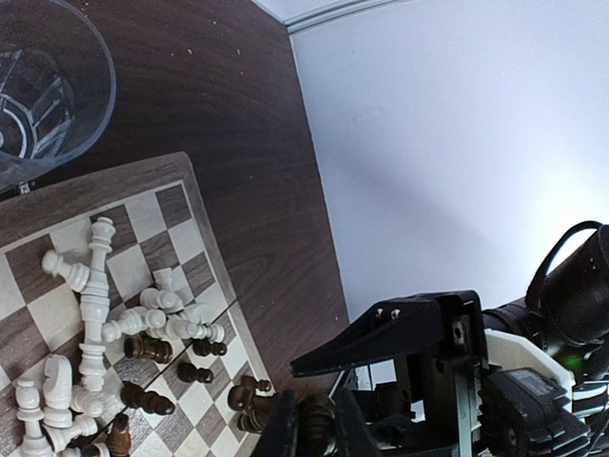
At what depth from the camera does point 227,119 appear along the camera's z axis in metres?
0.358

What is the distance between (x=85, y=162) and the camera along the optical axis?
0.186m

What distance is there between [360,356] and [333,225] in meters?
0.555

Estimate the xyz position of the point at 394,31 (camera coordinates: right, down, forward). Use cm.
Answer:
(16.9, -42.8, 55.9)

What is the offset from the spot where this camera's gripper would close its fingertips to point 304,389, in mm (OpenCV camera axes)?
(-13, 174, 351)

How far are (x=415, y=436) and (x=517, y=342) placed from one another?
7.7 centimetres

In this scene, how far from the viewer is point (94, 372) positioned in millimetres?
137

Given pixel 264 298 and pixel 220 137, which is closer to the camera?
pixel 220 137

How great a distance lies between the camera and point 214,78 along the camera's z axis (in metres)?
0.339

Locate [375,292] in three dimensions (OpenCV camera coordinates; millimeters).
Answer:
(138, 122, 698)

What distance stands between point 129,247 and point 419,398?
0.702 ft

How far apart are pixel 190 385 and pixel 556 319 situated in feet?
0.859

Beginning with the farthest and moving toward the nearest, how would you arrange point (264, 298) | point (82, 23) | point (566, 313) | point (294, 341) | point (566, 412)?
1. point (294, 341)
2. point (264, 298)
3. point (566, 313)
4. point (82, 23)
5. point (566, 412)

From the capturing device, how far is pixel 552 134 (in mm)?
494

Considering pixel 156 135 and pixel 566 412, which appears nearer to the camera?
pixel 566 412

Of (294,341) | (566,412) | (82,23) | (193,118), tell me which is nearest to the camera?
(566,412)

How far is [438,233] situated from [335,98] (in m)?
0.354

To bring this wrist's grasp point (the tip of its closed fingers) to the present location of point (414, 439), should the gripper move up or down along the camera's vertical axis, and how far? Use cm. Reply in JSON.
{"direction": "down", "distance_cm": 5.9}

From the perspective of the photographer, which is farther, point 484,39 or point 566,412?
point 484,39

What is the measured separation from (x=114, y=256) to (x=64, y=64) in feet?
0.400

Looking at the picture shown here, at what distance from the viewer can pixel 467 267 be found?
0.618m

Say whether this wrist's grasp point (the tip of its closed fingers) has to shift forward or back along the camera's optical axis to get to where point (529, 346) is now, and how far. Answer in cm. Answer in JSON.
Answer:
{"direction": "forward", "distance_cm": 2.8}

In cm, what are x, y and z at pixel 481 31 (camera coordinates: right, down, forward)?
(34.2, -41.8, 49.7)

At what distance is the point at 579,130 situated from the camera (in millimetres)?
468

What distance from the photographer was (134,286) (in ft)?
0.632

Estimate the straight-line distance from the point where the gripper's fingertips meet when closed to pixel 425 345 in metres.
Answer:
0.075

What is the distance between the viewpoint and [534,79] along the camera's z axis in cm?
48.2
